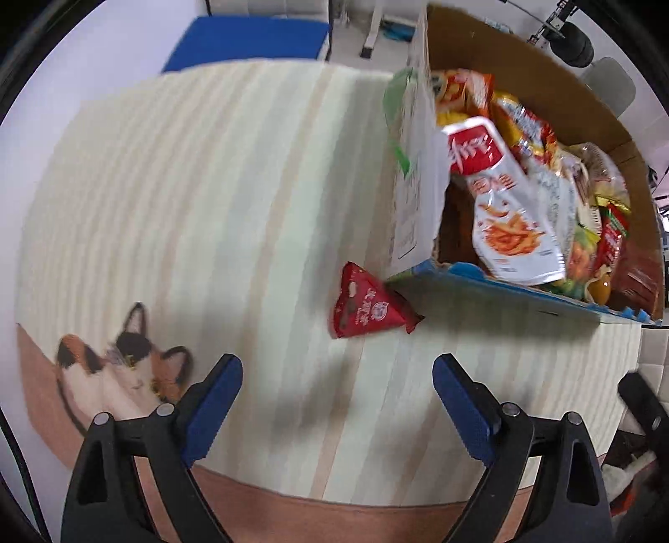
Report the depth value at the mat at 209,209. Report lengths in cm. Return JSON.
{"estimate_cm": 20.8}
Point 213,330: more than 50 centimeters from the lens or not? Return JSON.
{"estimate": false}
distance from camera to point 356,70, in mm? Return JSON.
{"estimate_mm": 228}
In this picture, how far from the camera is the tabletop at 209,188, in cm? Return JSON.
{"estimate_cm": 21.0}
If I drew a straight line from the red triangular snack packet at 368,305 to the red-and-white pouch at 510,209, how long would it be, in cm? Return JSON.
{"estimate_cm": 12.5}
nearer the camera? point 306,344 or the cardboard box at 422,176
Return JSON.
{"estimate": "cardboard box at 422,176"}
